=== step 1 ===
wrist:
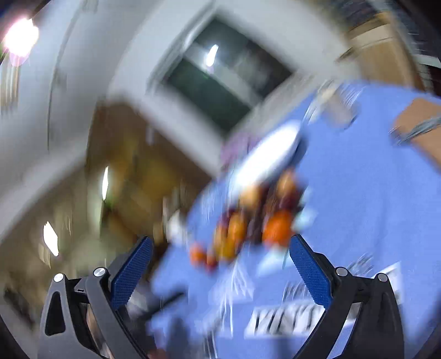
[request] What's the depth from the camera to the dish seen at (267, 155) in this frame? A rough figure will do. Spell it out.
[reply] Forty-nine centimetres
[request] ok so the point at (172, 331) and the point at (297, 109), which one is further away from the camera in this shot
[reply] The point at (297, 109)
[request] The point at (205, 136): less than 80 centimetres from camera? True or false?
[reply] False
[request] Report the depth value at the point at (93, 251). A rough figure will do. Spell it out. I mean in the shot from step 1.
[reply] Two hundred fifty-three centimetres
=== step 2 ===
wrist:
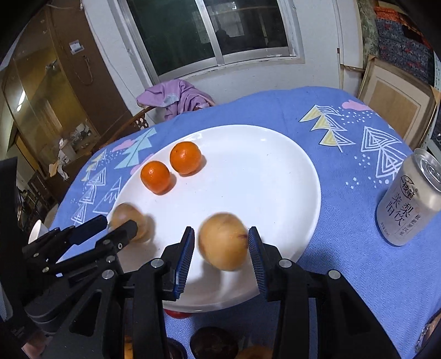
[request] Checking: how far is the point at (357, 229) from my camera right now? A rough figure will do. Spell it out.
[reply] Fourteen centimetres
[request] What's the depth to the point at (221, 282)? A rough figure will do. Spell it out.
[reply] Thirteen centimetres
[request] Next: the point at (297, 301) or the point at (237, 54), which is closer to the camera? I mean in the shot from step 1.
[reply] The point at (297, 301)
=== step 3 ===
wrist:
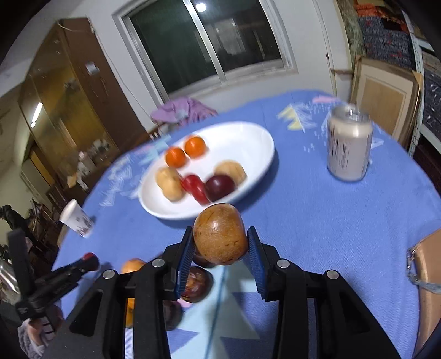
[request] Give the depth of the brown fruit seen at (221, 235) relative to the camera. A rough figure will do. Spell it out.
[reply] Ten centimetres
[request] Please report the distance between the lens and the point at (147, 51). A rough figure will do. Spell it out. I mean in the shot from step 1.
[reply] One hundred twenty-two centimetres
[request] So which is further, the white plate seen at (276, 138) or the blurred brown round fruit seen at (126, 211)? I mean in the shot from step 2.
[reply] The white plate
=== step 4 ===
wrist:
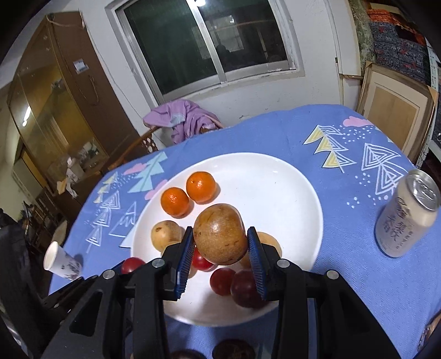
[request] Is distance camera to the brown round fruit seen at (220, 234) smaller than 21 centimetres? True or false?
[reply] True
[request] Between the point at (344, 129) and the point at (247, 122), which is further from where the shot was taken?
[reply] The point at (247, 122)
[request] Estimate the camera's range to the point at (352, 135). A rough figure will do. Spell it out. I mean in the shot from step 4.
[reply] Twenty-six centimetres
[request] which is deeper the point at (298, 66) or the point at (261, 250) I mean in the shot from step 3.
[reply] The point at (298, 66)
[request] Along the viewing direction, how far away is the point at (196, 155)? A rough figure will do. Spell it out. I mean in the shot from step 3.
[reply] Thirty-five centimetres
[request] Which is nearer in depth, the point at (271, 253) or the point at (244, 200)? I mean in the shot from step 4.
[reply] The point at (271, 253)
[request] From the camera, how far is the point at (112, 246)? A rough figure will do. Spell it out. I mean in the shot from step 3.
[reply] Twenty-seven centimetres
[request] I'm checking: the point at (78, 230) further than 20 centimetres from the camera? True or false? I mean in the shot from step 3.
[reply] True
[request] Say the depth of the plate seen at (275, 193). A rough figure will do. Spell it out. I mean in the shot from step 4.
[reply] Twenty-three centimetres
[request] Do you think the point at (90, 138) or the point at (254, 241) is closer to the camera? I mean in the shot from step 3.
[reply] The point at (254, 241)
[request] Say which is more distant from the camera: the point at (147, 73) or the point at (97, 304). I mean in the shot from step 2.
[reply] The point at (147, 73)
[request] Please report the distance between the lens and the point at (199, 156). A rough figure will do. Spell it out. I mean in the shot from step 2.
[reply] Twenty-three centimetres
